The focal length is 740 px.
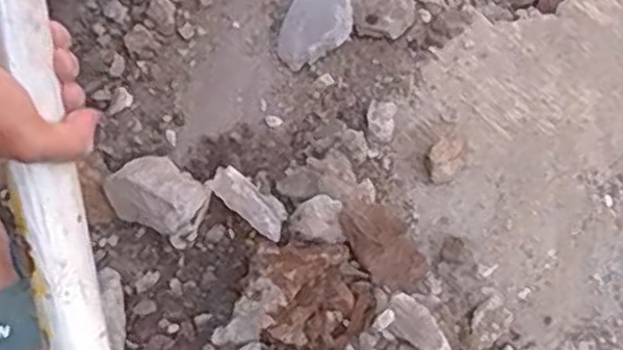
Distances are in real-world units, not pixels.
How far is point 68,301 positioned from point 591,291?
565mm

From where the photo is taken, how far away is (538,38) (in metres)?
0.929

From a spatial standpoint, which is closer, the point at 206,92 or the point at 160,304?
the point at 160,304

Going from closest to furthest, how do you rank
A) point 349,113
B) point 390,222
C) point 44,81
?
point 44,81
point 390,222
point 349,113

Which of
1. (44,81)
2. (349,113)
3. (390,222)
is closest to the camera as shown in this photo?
(44,81)

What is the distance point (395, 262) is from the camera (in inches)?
29.90

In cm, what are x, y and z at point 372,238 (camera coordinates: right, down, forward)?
(6.3, 6.5, 74.8)

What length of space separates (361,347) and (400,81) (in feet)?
1.110

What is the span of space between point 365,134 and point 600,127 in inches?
11.35

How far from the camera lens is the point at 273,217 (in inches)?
31.21

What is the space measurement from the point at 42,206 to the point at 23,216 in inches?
0.54

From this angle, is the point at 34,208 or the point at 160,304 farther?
the point at 160,304

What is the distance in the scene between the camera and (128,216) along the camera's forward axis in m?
0.839

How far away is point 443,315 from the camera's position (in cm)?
77.8

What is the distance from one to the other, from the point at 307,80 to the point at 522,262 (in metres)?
0.341

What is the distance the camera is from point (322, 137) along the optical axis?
2.875ft

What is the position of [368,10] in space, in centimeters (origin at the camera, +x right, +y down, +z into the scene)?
(7.2, -20.1, 91.7)

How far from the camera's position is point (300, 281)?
0.680m

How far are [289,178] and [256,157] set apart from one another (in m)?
0.060

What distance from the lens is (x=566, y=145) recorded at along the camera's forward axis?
870 mm

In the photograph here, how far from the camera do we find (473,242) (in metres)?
0.825

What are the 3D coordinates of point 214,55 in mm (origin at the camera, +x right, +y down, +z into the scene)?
(-120, -149, 949)
